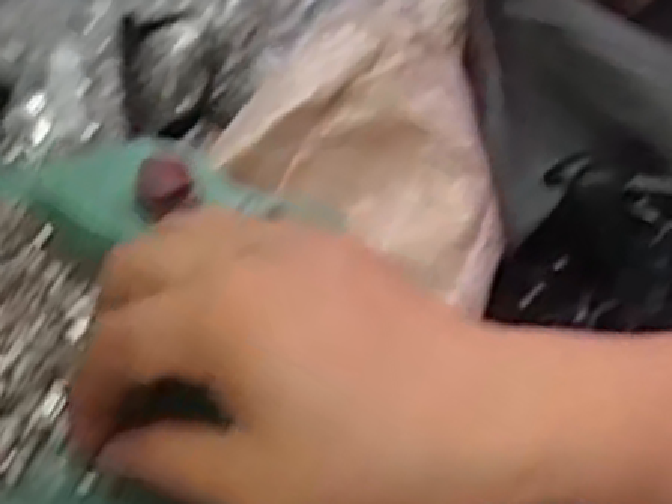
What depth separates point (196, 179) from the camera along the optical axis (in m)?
0.422

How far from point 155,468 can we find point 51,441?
4.8cm

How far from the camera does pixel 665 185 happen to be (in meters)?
0.971

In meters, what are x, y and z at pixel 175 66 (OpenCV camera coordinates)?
(-0.071, -0.083, 0.534)

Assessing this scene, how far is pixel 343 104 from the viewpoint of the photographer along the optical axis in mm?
515

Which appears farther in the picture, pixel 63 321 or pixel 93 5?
pixel 93 5

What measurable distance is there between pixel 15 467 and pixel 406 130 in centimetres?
23.0

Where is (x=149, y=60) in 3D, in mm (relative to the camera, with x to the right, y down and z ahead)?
(-85, -88, 548)

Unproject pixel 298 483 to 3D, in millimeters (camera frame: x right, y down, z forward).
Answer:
(-9, 60, 317)

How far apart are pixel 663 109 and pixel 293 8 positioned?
54.3 centimetres

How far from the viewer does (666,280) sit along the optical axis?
2.778 feet

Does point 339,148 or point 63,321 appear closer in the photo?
point 63,321

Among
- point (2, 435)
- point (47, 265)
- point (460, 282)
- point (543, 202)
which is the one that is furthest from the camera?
point (543, 202)

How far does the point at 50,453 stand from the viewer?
373 millimetres

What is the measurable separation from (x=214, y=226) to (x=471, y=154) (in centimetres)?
21.2

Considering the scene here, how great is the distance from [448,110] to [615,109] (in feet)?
1.795

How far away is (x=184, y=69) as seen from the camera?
0.534 meters

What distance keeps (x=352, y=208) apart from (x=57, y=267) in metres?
0.139

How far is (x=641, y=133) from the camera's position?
106.5 cm

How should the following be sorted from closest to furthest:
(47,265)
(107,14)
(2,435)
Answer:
(2,435) < (47,265) < (107,14)

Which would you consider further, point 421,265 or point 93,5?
point 93,5

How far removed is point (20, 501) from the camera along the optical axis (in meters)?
0.363

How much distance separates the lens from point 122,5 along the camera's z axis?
569 millimetres
